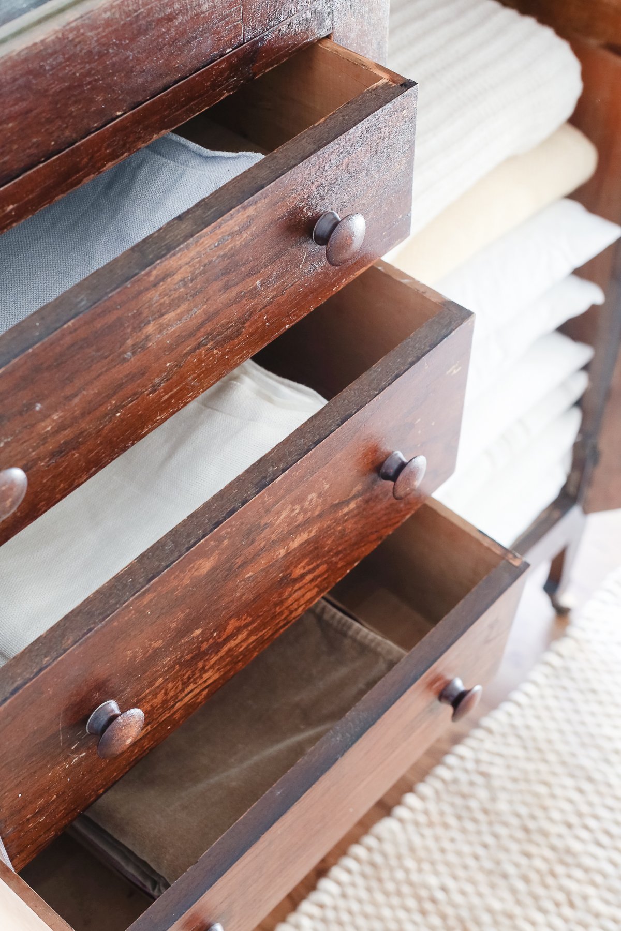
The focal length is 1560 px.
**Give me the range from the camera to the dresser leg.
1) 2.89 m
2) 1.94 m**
2

